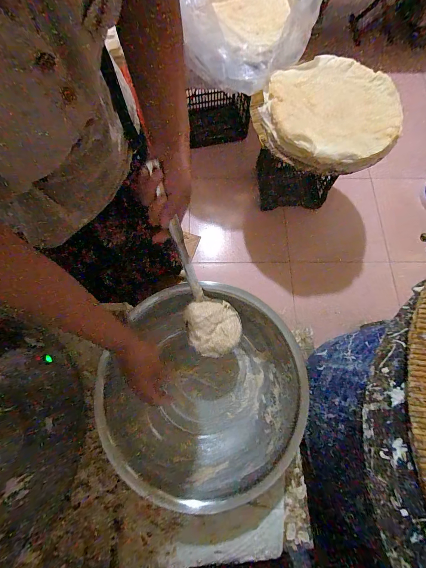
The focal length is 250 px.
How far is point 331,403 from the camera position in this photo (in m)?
0.573

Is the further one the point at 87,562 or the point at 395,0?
the point at 395,0

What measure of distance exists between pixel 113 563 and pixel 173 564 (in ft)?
0.357

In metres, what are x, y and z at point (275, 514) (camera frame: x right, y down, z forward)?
(0.116, 0.432, 0.475)

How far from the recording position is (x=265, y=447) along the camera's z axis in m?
0.468

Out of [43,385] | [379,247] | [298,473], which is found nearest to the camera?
[43,385]

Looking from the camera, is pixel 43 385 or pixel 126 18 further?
pixel 43 385

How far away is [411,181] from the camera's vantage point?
139.0 cm

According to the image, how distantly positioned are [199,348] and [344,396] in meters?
0.334

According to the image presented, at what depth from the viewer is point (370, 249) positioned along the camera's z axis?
1326 millimetres

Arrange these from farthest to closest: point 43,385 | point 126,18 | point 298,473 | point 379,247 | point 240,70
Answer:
1. point 379,247
2. point 240,70
3. point 298,473
4. point 43,385
5. point 126,18

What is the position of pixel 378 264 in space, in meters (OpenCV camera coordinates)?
(0.839, -0.098, 1.287)

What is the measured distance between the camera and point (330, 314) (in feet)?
3.906

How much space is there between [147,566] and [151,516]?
7.4 centimetres

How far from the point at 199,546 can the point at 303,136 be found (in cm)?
105.3

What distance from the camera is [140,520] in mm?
479

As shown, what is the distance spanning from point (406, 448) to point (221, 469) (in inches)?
11.94

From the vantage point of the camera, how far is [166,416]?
1.749ft

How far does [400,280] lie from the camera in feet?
4.028

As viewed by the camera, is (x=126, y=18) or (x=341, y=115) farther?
(x=341, y=115)

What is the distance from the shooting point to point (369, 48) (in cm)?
166.3

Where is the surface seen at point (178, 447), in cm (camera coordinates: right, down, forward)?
(-7.0, 32.6, 50.5)

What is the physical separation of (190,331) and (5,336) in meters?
0.301
